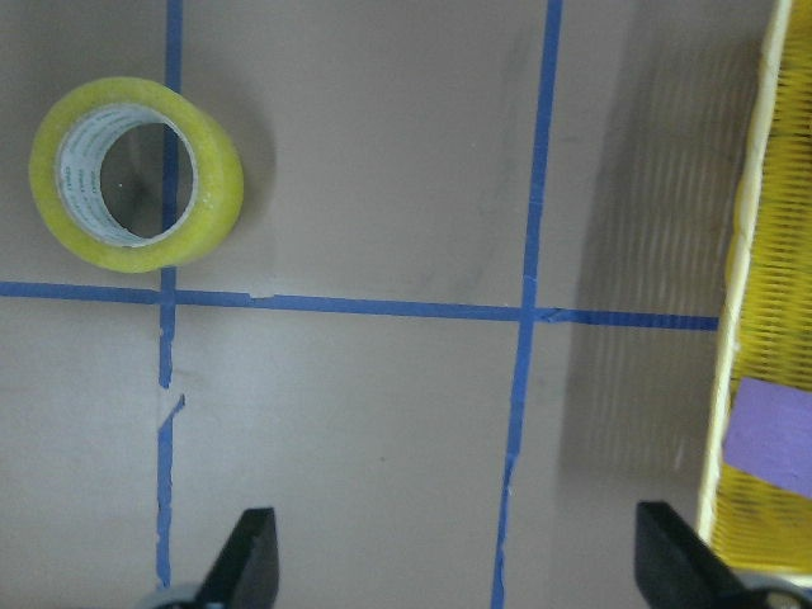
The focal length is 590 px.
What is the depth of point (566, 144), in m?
0.390
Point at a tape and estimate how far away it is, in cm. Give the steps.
Pixel: (74, 138)
Endpoints: (79, 255), (188, 102)
Size in the image = sqrt((188 - 79)^2 + (255 - 102)^2) = 188 px
Real size: about 11.0 cm
Depth = focal length * real size / size in the image = 590 * 11.0 / 188 = 34.5 cm
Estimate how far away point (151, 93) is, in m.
0.335
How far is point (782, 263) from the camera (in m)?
0.399
